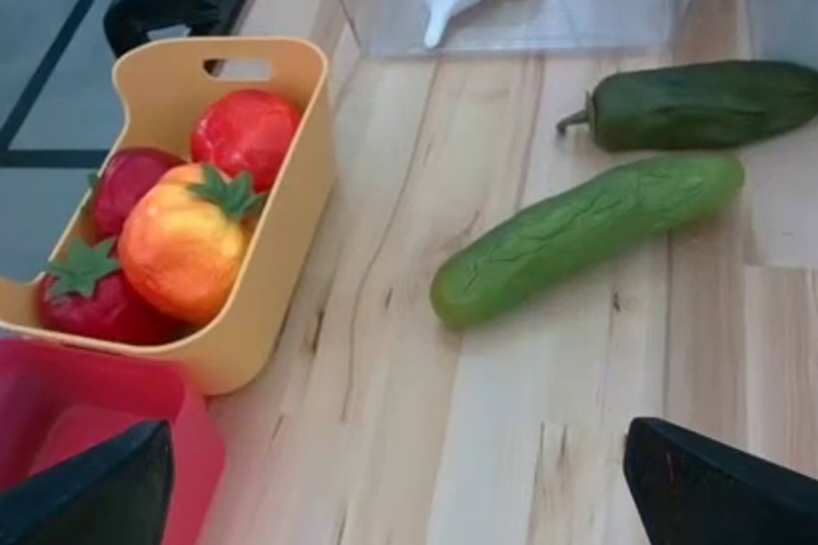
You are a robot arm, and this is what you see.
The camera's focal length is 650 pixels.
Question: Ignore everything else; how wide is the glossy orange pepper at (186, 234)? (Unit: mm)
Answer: 57 mm

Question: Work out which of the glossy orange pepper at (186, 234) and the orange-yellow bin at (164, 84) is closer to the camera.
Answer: The nearer one is the glossy orange pepper.

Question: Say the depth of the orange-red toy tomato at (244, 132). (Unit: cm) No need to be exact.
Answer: Maybe 36 cm.

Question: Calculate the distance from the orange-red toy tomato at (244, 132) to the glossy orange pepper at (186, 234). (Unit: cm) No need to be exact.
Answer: Somewhere around 9 cm.

